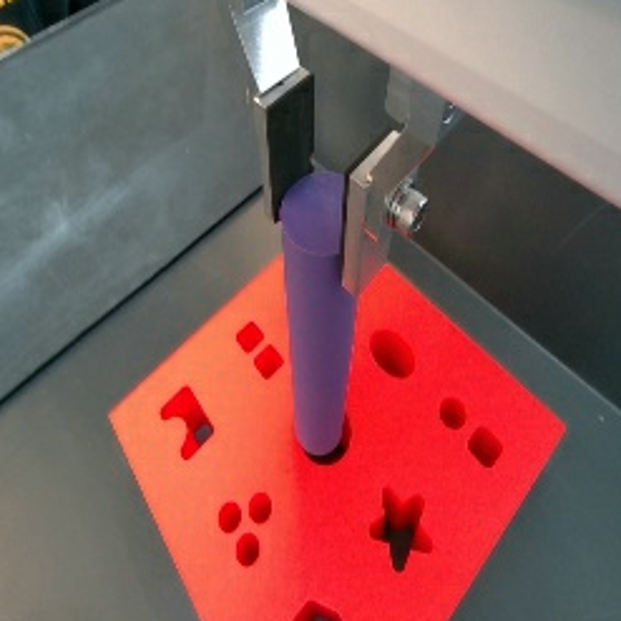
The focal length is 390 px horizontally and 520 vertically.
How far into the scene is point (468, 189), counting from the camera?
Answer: From the viewpoint of this photo, point (468, 189) is 0.341 meters away.
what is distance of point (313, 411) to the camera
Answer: Looking through the camera, point (313, 411) is about 0.213 meters away.
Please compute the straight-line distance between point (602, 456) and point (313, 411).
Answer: Point (313, 411) lies at a distance from point (602, 456) of about 0.232 meters.
